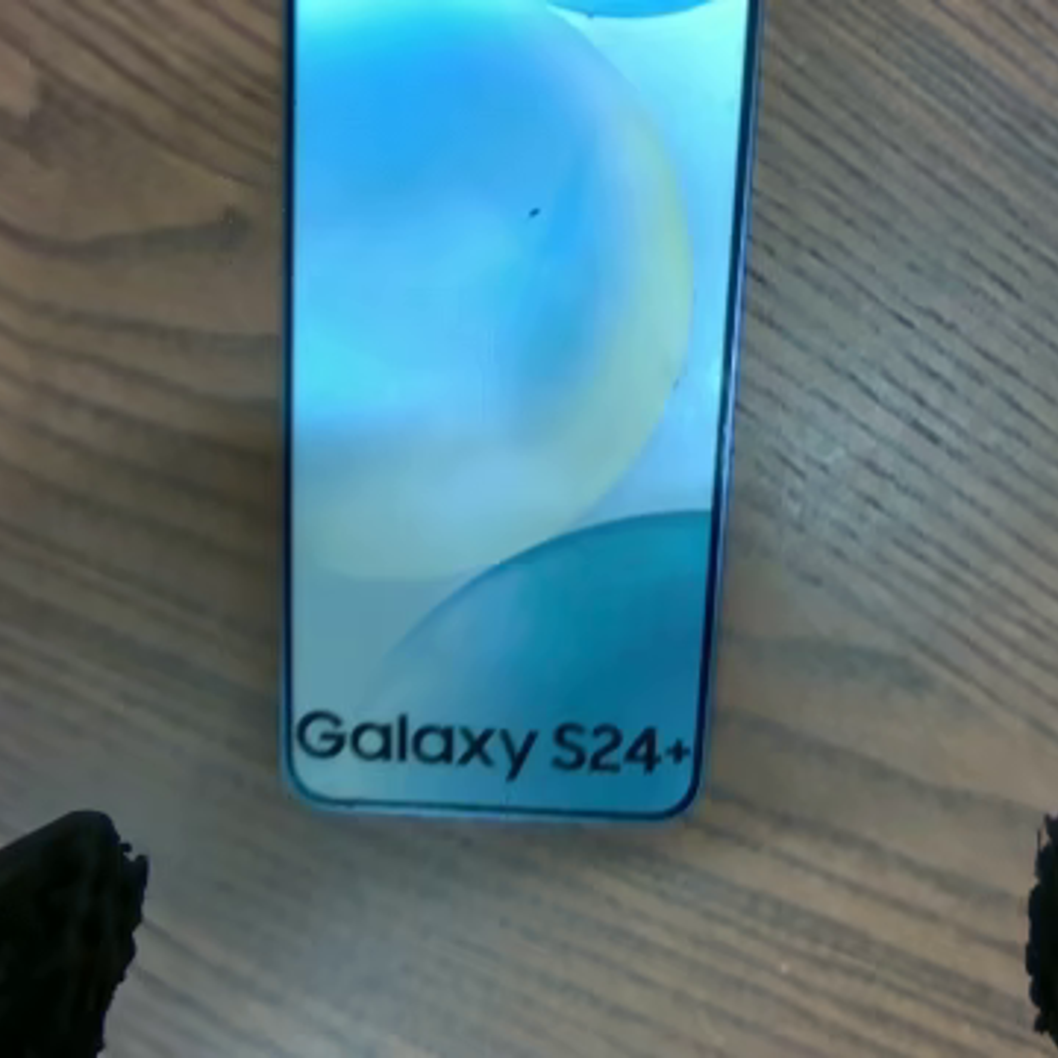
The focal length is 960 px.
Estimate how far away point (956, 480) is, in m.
0.176
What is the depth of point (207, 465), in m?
0.173
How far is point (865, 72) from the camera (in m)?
0.165
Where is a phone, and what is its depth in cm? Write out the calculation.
Pixel: (518, 160)
Edge pixels: (284, 401), (731, 411)
Size in the image = sqrt((731 - 284)^2 + (411 - 401)^2) = 447 px
Actual size ≈ 7.6 cm
Depth = focal length * actual size / size in the image = 960 * 7.6 / 447 = 16.3 cm
